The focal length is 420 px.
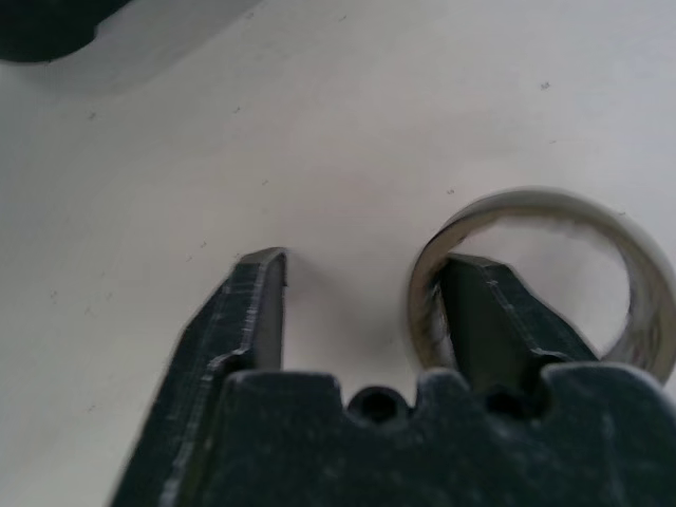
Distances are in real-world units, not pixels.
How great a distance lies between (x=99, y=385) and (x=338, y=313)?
0.069 m

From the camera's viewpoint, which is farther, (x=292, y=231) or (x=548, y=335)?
(x=292, y=231)

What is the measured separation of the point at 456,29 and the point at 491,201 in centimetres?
5.1

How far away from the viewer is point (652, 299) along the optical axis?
0.096m

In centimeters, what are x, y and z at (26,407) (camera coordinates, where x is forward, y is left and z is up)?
(11.5, 8.5, -4.4)

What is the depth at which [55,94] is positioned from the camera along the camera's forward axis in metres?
0.112

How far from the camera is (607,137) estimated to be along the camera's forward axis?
11.5cm

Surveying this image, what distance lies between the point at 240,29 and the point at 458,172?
71 mm

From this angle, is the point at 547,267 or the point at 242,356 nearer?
the point at 242,356

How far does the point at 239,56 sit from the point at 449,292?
0.084 meters

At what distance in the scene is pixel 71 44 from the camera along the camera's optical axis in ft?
0.358

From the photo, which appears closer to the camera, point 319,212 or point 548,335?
point 548,335

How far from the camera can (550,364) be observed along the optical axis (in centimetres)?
6.5

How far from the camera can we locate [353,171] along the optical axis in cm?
11.6

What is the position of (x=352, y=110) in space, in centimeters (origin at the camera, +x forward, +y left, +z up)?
(11.7, -0.5, 3.8)

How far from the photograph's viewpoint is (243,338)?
2.58 inches

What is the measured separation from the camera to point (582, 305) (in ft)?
0.325

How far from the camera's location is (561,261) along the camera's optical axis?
0.336ft

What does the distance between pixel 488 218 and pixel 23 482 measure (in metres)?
0.144

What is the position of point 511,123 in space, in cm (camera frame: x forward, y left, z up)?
(11.6, -4.9, 3.4)

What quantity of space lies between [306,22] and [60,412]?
12.7 cm
